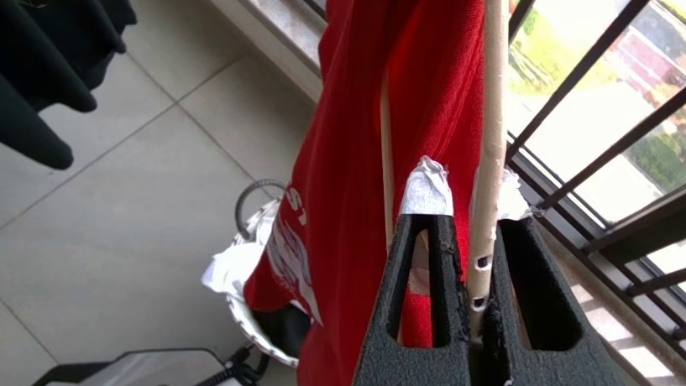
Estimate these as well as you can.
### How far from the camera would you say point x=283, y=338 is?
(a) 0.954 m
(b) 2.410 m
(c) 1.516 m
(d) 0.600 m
(a) 0.954 m

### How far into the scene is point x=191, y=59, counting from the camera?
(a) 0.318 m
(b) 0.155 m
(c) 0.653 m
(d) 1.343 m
(d) 1.343 m

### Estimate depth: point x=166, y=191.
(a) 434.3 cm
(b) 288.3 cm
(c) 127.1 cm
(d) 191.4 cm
(c) 127.1 cm

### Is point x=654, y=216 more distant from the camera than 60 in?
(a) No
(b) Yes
(a) No

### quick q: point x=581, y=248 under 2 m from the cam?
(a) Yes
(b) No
(a) Yes

